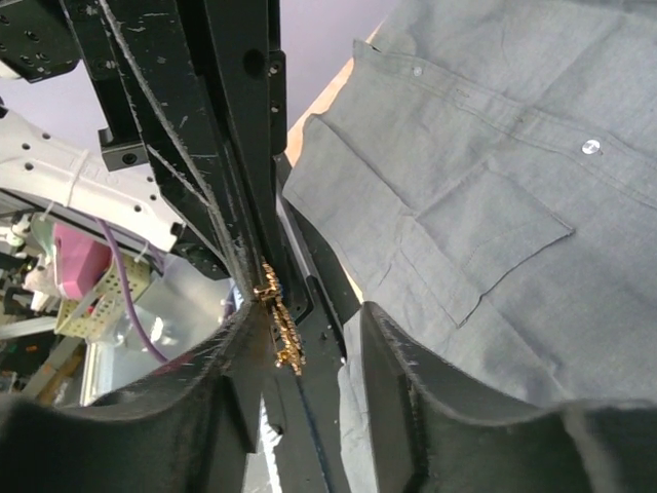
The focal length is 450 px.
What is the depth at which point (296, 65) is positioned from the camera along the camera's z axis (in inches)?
28.53

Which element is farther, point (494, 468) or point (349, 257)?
point (349, 257)

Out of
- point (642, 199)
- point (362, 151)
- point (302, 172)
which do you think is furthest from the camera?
point (302, 172)

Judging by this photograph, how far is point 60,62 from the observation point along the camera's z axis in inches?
9.56

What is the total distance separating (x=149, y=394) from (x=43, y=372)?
3.530 m

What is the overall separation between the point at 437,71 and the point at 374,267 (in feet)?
0.794

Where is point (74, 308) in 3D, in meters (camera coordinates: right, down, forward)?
(-0.489, 0.120, 0.841)

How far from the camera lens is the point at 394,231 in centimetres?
45.5

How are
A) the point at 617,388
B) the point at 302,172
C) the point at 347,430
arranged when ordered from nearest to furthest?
the point at 617,388 < the point at 347,430 < the point at 302,172

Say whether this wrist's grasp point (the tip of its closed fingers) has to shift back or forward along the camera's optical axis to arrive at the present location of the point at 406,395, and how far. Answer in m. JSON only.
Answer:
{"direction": "back", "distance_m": 0.074}

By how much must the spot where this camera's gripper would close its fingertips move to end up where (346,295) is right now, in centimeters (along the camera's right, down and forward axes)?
(2.5, 3.1, 33.0)

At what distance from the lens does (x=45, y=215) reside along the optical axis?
2.393ft

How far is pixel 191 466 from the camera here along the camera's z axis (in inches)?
2.41

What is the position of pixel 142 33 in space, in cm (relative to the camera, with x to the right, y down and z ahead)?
(-5.4, -6.2, 12.8)

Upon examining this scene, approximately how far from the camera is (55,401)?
3034 millimetres

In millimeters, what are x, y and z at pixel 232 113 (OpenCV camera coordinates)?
(-31, -42, 141)

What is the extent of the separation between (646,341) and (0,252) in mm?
1499

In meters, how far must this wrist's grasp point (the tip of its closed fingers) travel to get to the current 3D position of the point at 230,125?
0.066

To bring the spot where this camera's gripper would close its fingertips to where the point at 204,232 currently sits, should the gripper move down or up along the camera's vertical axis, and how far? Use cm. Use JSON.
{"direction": "up", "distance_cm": 2.7}

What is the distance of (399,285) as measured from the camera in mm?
410

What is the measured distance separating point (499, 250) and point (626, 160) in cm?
10.7

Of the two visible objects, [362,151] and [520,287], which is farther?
[362,151]

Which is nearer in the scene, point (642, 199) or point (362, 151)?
point (642, 199)

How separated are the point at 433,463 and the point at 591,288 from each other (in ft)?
0.924

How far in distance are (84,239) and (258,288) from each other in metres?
0.793

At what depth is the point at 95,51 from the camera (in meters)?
0.145

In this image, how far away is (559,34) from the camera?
1.361 feet
